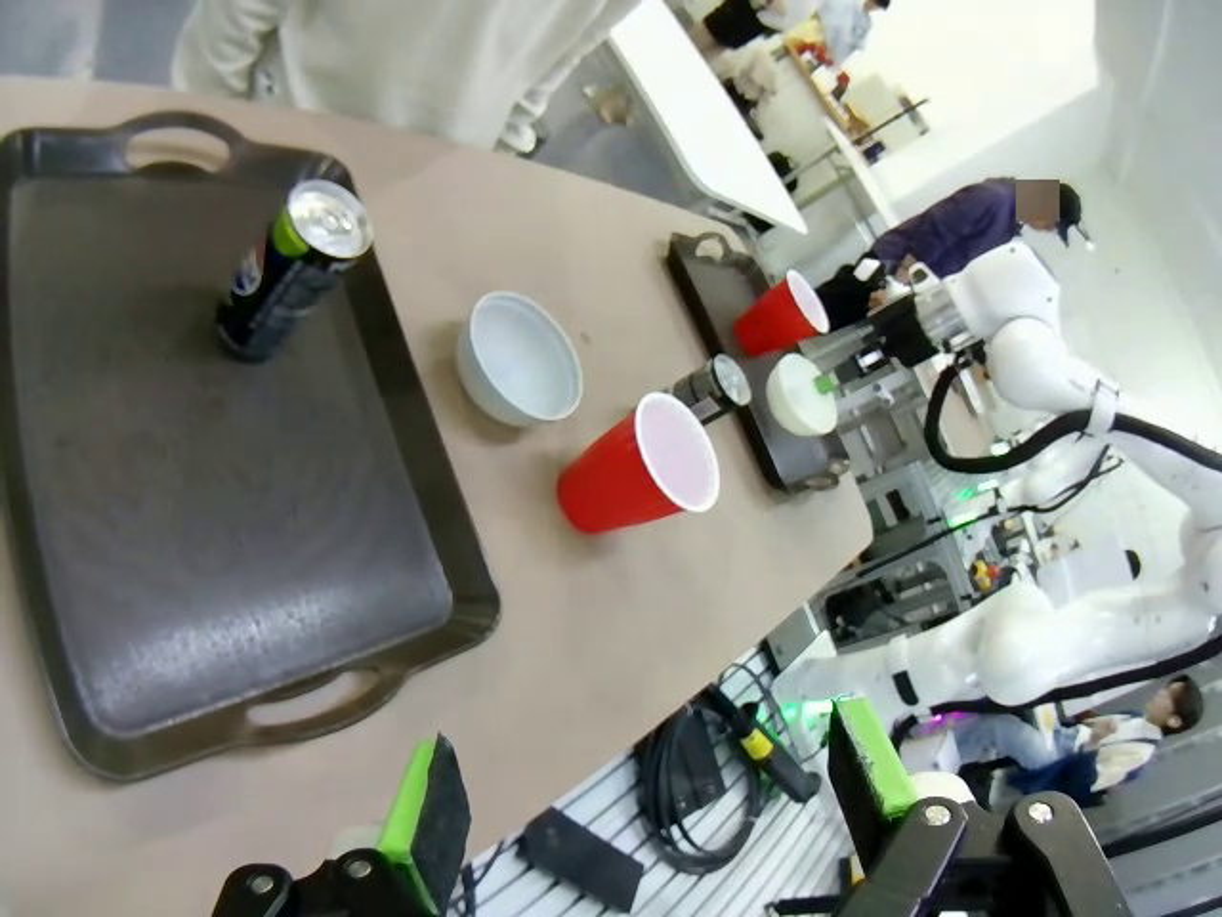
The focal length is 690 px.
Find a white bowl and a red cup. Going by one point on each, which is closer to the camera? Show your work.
White bowl: at (520, 371), depth ~ 57.3 cm
Red cup: at (652, 469), depth ~ 51.8 cm
Depths: 51.8 < 57.3
Closer to the camera: red cup
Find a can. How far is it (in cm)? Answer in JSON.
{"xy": [319, 234], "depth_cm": 31.8}
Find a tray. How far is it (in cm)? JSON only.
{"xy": [235, 533], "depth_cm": 34.4}
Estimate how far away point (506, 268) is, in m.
0.63
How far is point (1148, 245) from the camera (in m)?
3.57
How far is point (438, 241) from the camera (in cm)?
57.3
